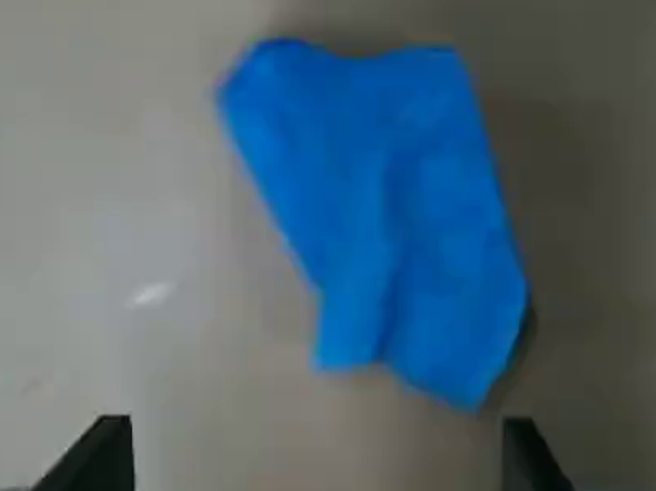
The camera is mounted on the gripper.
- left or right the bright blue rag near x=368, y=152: right
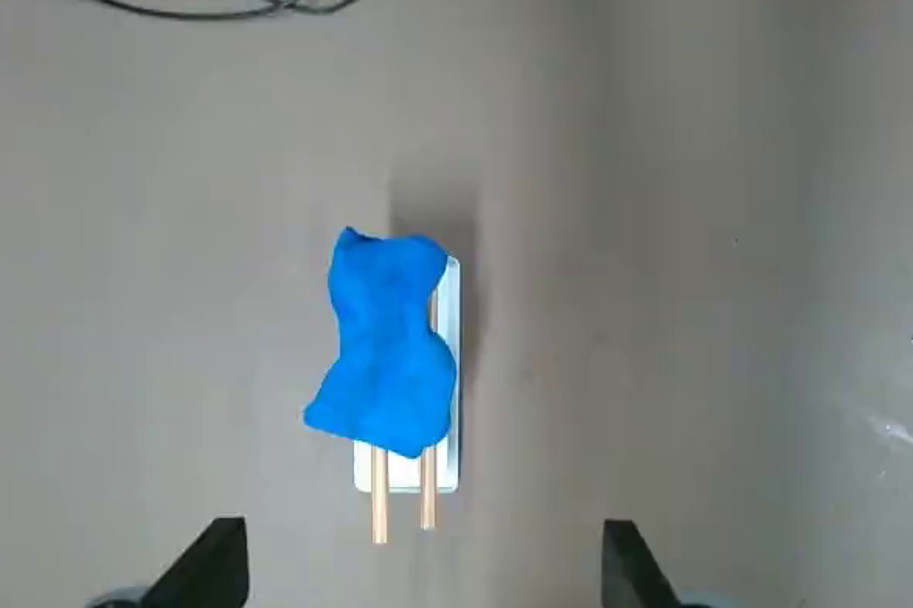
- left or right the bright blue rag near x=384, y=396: left
